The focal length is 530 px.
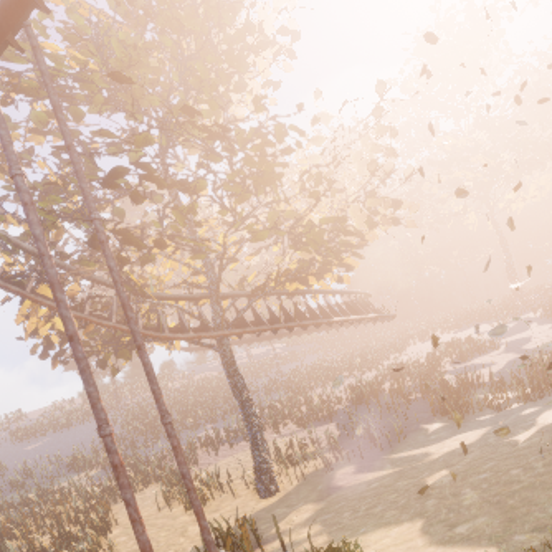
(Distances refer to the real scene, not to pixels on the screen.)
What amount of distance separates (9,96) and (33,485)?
1035 inches

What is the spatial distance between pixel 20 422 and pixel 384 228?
188ft

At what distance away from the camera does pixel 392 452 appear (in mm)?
19404

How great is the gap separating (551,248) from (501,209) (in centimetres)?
2244

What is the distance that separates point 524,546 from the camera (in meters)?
7.34

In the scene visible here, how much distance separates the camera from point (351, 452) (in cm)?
2107

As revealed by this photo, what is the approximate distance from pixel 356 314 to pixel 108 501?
50.3 feet

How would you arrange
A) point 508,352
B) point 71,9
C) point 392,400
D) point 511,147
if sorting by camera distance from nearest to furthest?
point 71,9
point 392,400
point 508,352
point 511,147

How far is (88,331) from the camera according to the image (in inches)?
825

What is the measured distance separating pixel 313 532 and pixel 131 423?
3314cm

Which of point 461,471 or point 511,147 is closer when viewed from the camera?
point 461,471

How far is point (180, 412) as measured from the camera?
1620 inches

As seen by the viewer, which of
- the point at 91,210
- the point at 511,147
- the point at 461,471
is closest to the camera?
the point at 91,210

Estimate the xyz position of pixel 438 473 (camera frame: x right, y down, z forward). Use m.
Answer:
(4.54, 5.51, 13.58)

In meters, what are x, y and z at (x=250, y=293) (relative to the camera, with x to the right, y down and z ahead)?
(-0.92, 0.91, 23.78)

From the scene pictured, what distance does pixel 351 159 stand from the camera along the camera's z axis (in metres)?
21.1

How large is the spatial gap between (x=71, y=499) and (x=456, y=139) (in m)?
37.3

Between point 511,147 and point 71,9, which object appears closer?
point 71,9

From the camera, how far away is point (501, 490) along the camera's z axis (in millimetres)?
10021

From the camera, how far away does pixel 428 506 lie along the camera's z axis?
11026 millimetres

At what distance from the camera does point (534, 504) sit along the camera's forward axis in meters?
8.61

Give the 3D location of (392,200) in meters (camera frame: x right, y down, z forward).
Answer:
(4.70, -2.85, 20.83)

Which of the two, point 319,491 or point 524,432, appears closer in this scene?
point 524,432
